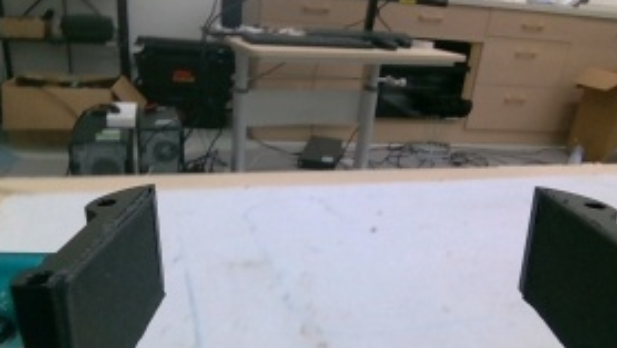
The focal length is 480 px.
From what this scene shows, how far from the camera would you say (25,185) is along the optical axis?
16.29 inches

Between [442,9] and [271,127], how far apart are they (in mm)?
1095

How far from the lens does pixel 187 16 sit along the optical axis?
2.750 m

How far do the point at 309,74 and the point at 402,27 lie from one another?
667mm

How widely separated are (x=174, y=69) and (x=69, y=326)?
102.31 inches

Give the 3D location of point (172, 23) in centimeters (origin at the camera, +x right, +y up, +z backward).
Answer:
(-78.1, 86.1, -274.2)

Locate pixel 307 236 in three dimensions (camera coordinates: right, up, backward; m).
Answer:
(-0.001, -0.046, -0.352)

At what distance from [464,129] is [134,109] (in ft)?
6.499

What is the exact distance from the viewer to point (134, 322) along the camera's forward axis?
8.5cm

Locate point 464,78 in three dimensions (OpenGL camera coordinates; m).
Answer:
(0.883, 0.539, -2.767)

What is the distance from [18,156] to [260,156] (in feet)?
3.523

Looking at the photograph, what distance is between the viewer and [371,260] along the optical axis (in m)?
0.328

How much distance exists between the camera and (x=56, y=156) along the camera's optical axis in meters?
2.094

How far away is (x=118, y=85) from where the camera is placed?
236.3cm

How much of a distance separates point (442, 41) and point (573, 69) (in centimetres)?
89.0

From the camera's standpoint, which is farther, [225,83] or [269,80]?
[225,83]

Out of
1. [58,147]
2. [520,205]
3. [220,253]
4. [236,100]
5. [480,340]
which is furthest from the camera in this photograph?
[58,147]

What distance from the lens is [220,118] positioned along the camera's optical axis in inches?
102.15

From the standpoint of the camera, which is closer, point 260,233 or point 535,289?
point 535,289

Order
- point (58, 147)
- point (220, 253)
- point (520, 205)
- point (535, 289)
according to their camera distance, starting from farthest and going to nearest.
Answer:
point (58, 147) → point (520, 205) → point (220, 253) → point (535, 289)

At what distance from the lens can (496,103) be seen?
285.0 cm

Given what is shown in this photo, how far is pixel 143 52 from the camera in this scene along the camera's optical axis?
2504mm

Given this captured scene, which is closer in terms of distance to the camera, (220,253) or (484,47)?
(220,253)
